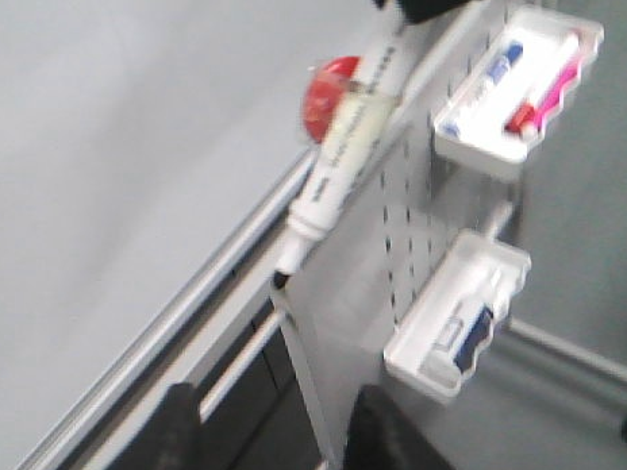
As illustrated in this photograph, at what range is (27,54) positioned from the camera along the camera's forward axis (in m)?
0.238

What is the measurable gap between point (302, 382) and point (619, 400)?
818 millimetres

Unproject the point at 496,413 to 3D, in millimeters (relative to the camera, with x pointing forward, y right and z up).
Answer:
(1177, 316, -310)

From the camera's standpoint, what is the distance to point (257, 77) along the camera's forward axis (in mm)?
358

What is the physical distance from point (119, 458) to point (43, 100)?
0.659 feet

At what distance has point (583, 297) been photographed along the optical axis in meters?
1.248

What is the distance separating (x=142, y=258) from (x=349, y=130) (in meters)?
0.177

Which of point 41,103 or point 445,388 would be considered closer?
point 41,103

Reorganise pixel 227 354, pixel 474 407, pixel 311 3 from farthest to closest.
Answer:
pixel 474 407
pixel 227 354
pixel 311 3

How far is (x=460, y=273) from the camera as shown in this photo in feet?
2.525

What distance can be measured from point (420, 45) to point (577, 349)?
1.090 meters

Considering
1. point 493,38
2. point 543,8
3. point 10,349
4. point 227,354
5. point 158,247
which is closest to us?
point 10,349

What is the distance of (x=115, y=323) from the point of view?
12.95 inches

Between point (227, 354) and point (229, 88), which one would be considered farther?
point (227, 354)

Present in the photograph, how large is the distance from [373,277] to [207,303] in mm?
234

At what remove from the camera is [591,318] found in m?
1.221

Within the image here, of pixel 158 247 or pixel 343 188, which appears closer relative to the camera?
pixel 343 188

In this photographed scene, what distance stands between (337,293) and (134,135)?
0.946 ft

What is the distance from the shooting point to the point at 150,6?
0.279 metres

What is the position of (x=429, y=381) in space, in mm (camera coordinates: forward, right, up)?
(699, 119, -152)

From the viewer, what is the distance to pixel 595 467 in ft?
3.677

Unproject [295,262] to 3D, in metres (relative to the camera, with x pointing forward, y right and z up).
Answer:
(0.207, -0.006, -0.009)

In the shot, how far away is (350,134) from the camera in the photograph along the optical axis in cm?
18.6
